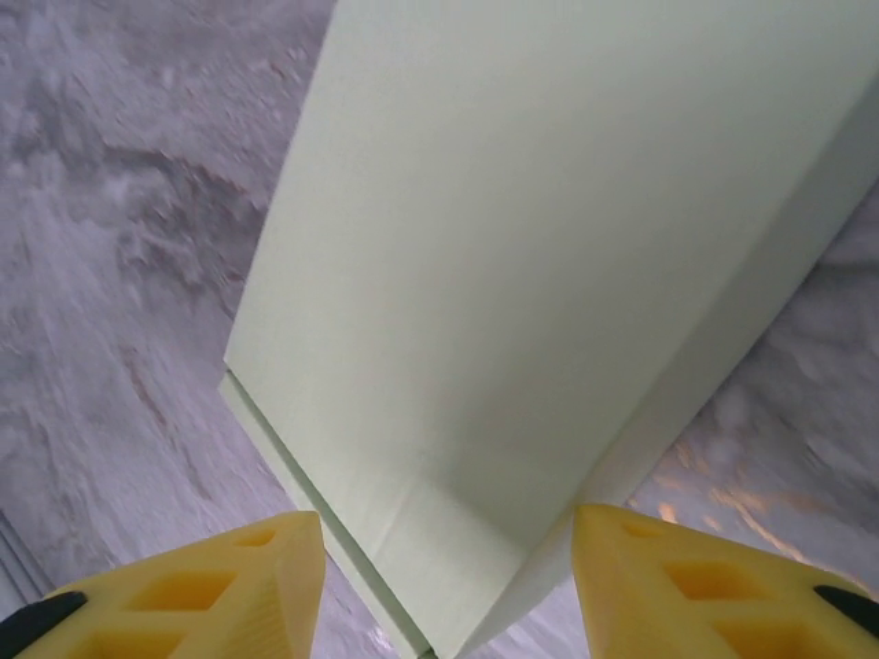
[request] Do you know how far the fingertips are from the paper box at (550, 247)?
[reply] 52 mm
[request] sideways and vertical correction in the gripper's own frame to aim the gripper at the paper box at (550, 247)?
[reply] 16 mm right / 47 mm up
